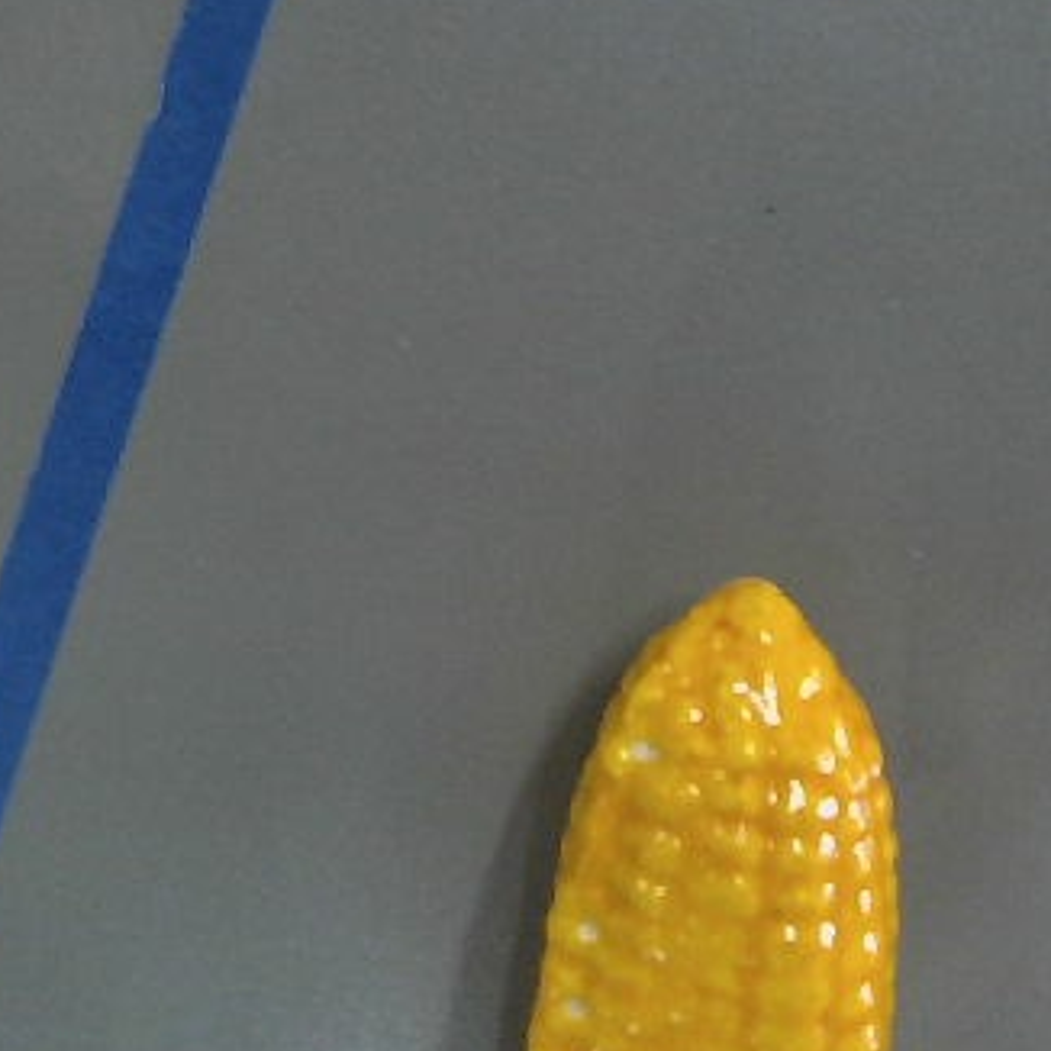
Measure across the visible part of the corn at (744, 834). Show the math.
True size ≈ 3.6 cm
Edges: (565, 834), (891, 834)
Size in pixels = 891 - 565 = 326 px
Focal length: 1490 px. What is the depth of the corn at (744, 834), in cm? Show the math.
Depth = focal length × true size / size in pixels = 1490 × 3.6 / 326 = 16.5 cm
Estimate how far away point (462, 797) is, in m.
0.193
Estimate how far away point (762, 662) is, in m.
0.164
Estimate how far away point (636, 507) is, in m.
0.188
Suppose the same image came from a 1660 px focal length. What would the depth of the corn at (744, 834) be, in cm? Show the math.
Depth = focal length × true size / size in pixels = 1660 × 3.6 / 326 = 18.3 cm
